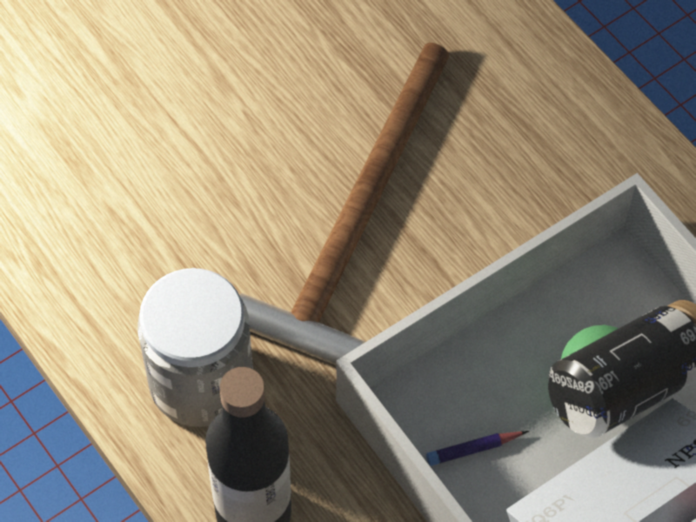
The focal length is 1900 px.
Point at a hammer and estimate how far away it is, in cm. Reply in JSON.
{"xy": [349, 227], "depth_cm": 159.2}
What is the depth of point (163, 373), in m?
1.45
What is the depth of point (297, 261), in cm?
160.5
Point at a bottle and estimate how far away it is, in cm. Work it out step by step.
Location: (248, 454)
Endpoints: (206, 447), (288, 443)
Size in pixels = √((288 - 206)² + (447 - 443)²) = 82 px
Physical size ≈ 5.9 cm
Distance = focal length × physical size / size in pixels = 1900 × 5.9 / 82 = 136.7 cm
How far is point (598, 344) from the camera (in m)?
1.43
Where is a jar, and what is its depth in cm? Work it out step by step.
Location: (192, 343)
Endpoints: (142, 353), (250, 341)
Size in pixels = √((250 - 142)² + (353 - 341)²) = 109 px
Physical size ≈ 8.3 cm
Distance = focal length × physical size / size in pixels = 1900 × 8.3 / 109 = 144.7 cm
